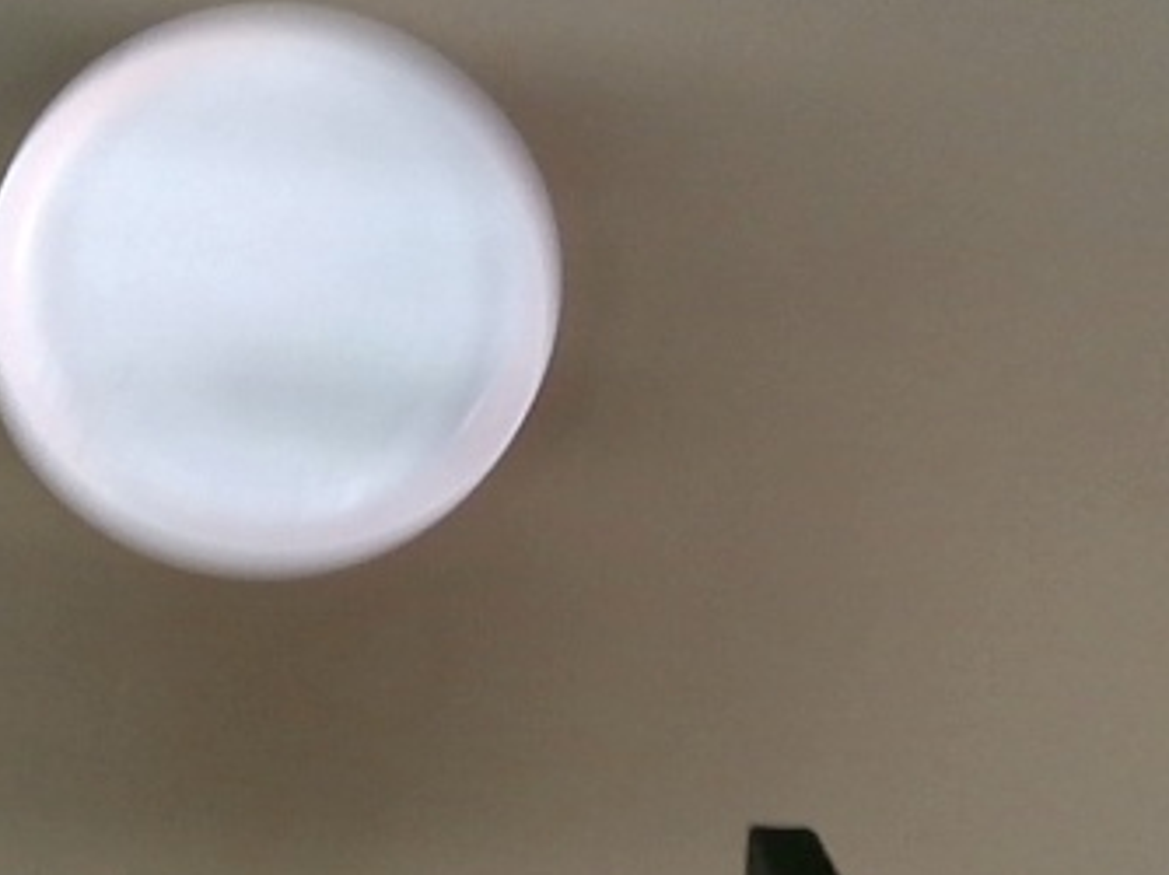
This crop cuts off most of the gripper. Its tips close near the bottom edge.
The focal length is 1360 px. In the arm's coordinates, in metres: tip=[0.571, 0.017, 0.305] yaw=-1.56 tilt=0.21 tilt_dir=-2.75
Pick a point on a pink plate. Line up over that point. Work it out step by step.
Pink plate: pixel (267, 288)
Going straight down, the gripper lands at: (332, 266)
Offset right in the picture ≈ -0.022 m
Offset up in the picture ≈ -0.007 m
Picture right, in the arm's axes = (cos(yaw), sin(yaw)) = (cos(-1.56), sin(-1.56)) = (0.011, -1.000)
Picture up, in the arm's axes = (-sin(yaw), cos(yaw)) = (1.000, 0.011)
Move = offset right × picture right + offset up × picture up = -0.022 × (0.011, -1.000) + (-0.007) × (1.000, 0.011) = (-0.007, 0.022) m
Target = tip + move = (0.571, 0.017) + (-0.007, 0.022) = (0.564, 0.039) m
Length of the move = √((-0.007)² + 0.022²) = 0.023 m
Already lined up (within 0.02 m)? 0.023 ≥ 0.02, so no
